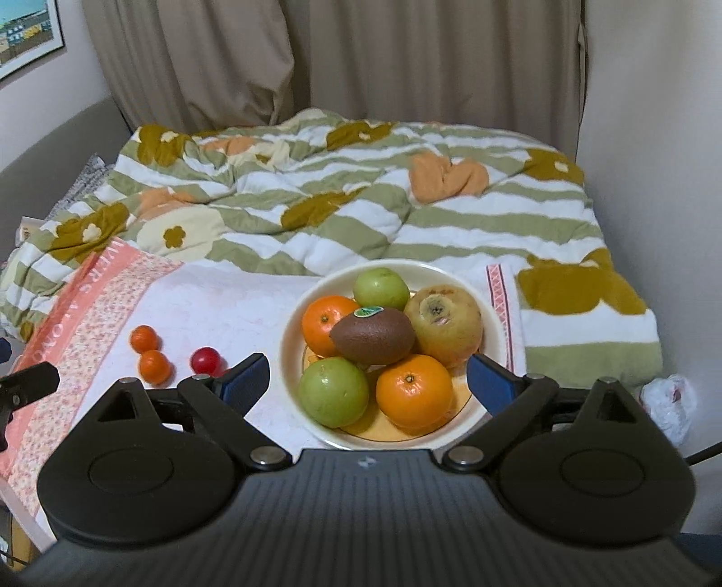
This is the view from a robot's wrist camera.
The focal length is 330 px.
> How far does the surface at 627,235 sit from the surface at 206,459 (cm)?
It comes to 103.1 cm.
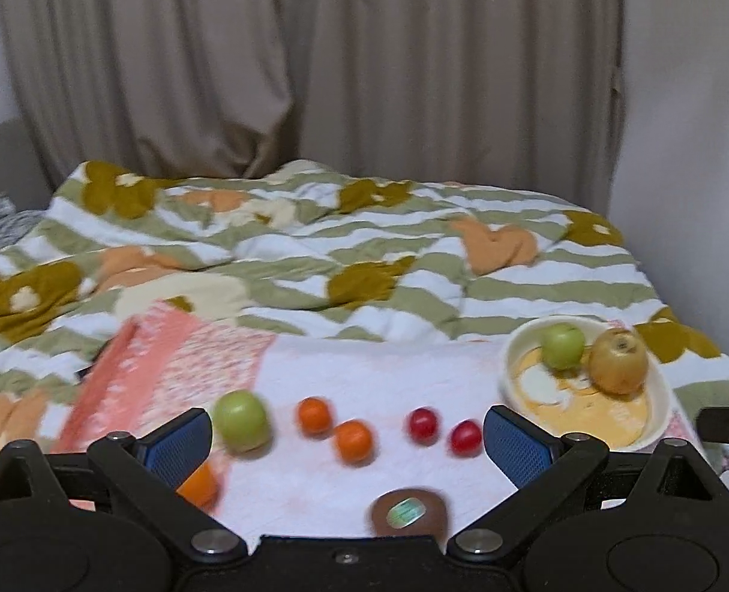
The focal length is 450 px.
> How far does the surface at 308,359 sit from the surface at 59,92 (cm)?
It comes to 152.5 cm.
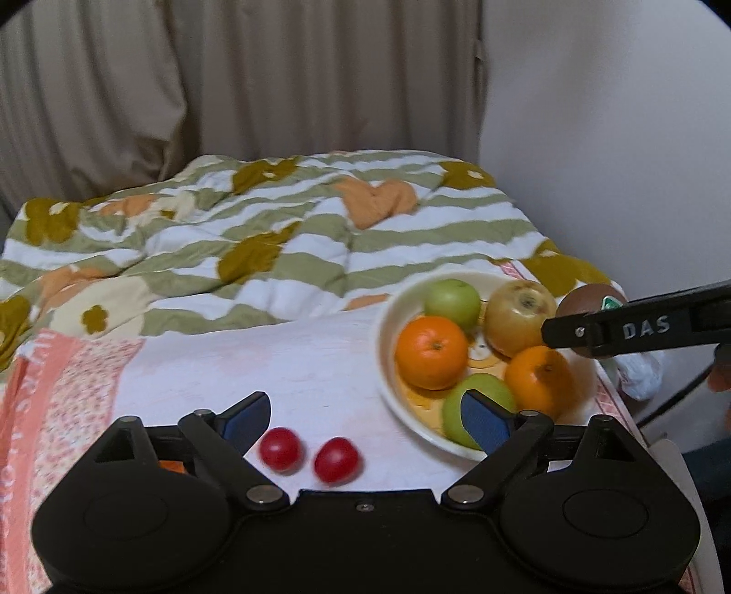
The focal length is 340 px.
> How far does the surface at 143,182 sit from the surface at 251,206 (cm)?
It comes to 63.7 cm.
